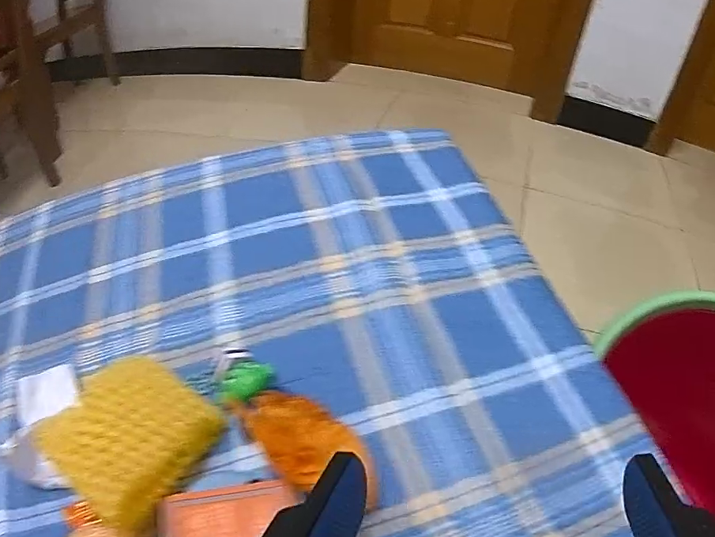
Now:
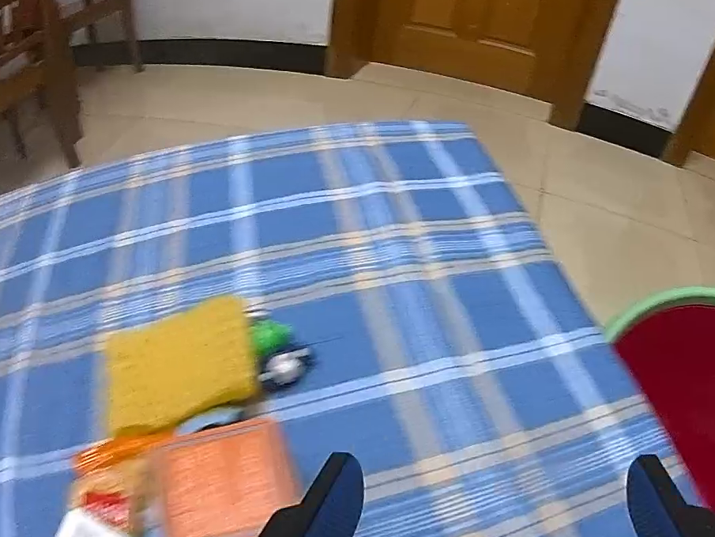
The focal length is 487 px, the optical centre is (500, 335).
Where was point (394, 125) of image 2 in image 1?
[370, 136]
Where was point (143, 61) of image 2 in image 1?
[119, 73]
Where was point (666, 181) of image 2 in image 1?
[650, 171]
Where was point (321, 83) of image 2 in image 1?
[299, 87]
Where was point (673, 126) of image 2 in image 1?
[655, 115]
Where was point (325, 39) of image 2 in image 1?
[302, 43]
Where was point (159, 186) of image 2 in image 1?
[133, 215]
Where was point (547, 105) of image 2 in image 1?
[527, 99]
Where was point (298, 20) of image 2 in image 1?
[273, 24]
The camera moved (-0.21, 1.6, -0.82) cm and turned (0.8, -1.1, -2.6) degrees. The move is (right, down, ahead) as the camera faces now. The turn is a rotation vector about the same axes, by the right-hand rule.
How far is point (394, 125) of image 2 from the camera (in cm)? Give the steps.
Same point in image 1: (370, 136)
Lens distortion: too large to triangulate
Depth by eye ≈ 37.7 cm
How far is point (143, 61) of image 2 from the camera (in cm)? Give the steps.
Same point in image 1: (119, 73)
Lens distortion: too large to triangulate
Depth by eye ≈ 150.3 cm
